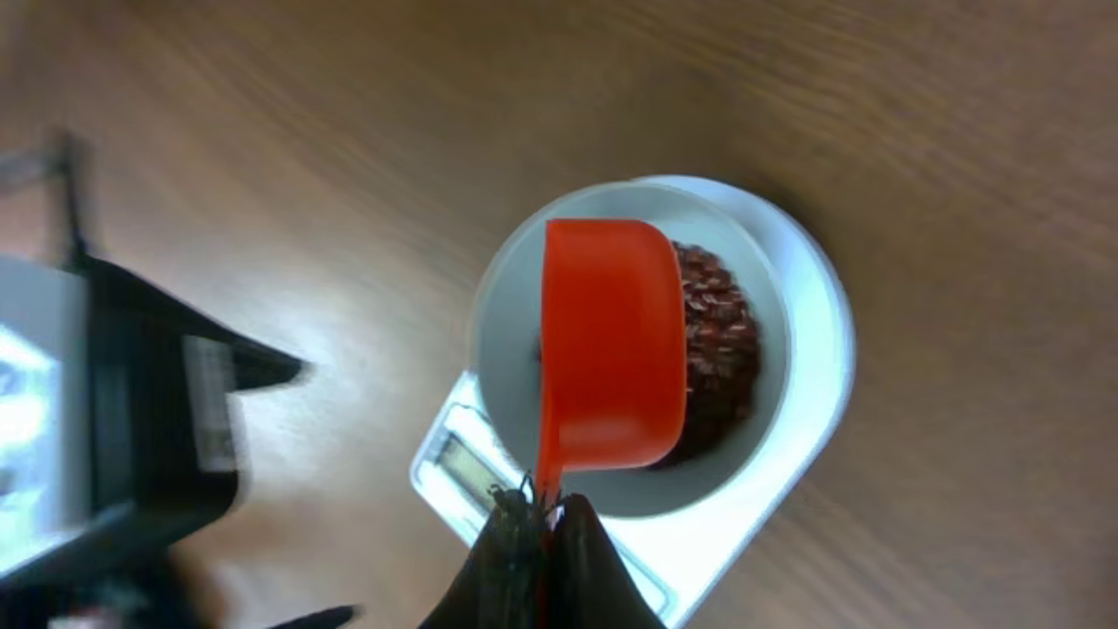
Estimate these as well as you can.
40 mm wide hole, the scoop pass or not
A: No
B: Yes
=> B
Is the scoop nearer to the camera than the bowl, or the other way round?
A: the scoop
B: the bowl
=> A
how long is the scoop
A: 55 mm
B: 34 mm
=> A
